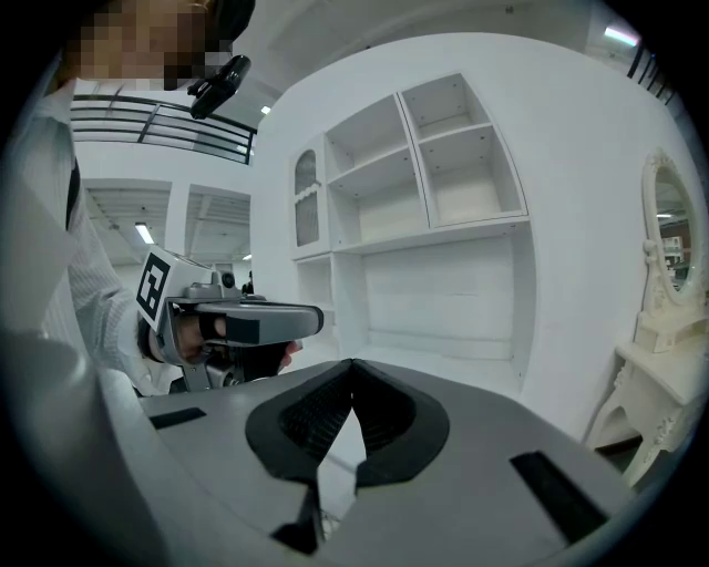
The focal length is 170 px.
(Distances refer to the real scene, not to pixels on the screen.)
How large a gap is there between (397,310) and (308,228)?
597 mm

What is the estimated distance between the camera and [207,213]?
218.0 cm

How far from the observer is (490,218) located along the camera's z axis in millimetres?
362

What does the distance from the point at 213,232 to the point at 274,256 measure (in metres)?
2.856

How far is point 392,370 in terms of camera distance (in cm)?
9.2

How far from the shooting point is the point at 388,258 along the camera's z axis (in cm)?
82.3

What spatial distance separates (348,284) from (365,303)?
0.175 meters

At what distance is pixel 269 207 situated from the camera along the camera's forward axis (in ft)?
4.992

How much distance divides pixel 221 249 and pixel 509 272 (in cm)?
542.4

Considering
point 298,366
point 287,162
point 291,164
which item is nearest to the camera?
point 298,366

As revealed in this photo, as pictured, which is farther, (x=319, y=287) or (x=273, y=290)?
(x=273, y=290)

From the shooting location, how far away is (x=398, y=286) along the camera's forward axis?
80.2 cm

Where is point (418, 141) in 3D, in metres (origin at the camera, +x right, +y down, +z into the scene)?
(0.218, -0.476, 0.454)

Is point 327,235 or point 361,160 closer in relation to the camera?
point 327,235

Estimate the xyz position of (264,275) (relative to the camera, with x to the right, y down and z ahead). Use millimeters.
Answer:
(-950, -51, 1637)

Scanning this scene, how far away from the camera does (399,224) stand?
769 mm

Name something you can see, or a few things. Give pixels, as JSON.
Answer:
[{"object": "oval mirror", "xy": [664, 238]}]

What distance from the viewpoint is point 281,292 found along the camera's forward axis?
1416 millimetres
